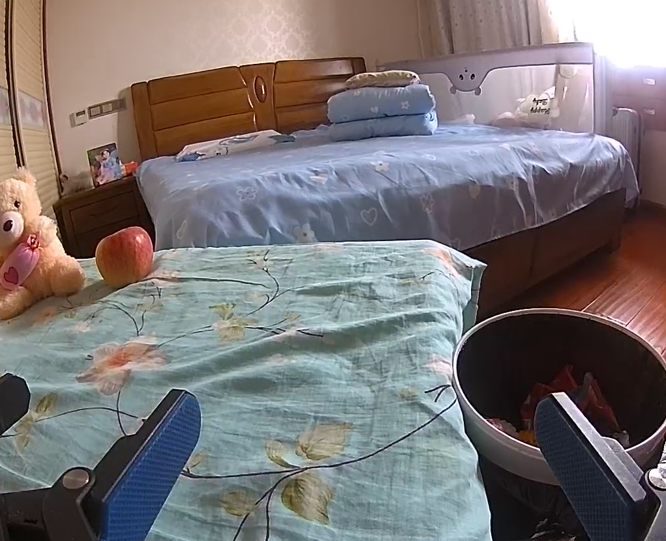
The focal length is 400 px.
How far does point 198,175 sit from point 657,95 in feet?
8.255

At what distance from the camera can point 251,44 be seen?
2.507 meters

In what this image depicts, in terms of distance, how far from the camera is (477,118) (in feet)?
7.106

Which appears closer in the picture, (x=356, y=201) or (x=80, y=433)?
(x=80, y=433)

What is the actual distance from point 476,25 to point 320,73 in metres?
1.304

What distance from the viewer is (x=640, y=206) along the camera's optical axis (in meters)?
1.994

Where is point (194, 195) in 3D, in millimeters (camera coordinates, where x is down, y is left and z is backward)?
(-150, 279, -763)

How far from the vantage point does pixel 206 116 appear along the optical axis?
7.982ft

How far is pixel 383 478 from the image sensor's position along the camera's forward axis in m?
0.197

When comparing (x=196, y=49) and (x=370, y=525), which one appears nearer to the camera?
(x=370, y=525)

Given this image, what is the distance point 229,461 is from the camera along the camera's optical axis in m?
0.223

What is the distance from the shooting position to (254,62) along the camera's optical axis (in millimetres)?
2556

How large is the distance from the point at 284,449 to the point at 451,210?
0.777 m

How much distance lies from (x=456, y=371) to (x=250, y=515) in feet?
0.603

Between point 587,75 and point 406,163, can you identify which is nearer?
point 406,163

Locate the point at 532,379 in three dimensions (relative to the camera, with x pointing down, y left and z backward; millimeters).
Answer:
(114, -207, -373)

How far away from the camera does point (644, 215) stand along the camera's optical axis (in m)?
1.899

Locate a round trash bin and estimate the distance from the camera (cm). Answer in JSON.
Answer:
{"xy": [494, 437], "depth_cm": 23.0}
